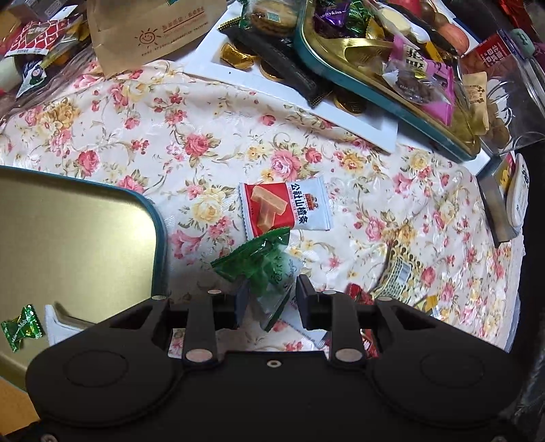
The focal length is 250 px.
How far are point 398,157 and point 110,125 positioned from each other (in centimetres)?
29.0

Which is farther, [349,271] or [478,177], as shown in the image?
[478,177]

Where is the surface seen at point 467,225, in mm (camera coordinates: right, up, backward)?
(257, -6, -267)

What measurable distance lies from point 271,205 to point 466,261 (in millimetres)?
279

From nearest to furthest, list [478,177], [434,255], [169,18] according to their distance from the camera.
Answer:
[169,18] → [434,255] → [478,177]

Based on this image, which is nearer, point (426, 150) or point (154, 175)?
point (154, 175)

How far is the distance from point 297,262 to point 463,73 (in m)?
0.419

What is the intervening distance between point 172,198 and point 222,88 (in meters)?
0.101

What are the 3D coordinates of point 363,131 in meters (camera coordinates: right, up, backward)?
(0.087, 0.089, -0.229)

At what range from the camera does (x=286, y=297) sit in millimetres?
188

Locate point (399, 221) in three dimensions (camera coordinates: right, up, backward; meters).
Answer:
(0.129, 0.000, -0.242)

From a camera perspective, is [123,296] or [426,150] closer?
[123,296]

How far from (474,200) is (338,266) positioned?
24.2 cm

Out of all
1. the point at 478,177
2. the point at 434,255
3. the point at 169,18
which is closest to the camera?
the point at 169,18

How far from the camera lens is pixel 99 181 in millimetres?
181

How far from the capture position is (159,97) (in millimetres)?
183

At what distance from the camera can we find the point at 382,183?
0.808 ft

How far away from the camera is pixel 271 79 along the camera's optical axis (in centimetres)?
22.1

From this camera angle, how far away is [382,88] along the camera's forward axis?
20.0cm

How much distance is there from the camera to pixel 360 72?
0.188m

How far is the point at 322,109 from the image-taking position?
0.719ft

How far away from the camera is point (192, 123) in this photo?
206 millimetres

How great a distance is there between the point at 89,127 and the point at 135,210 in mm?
101
